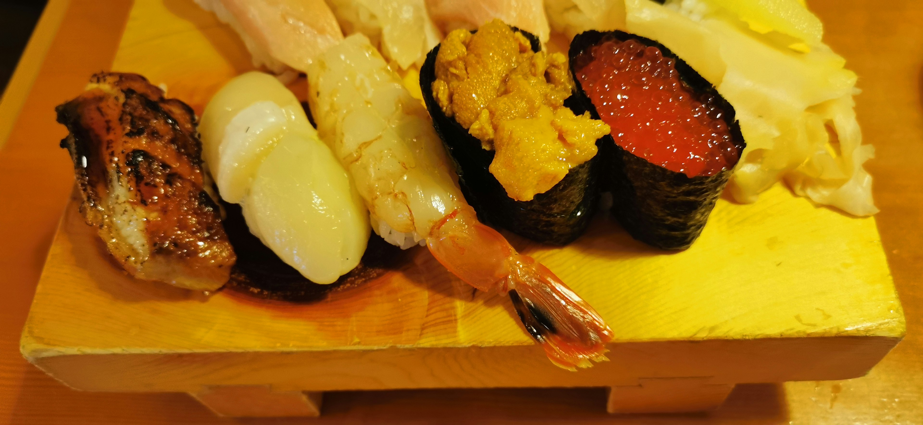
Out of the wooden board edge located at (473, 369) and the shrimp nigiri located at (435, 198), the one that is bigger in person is the wooden board edge.
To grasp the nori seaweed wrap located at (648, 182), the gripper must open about 1.5 in.
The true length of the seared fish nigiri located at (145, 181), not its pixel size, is 2.7 in.
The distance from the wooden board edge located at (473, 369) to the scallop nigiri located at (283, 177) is 3.0 in.
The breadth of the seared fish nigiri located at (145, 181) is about 1.5 in.
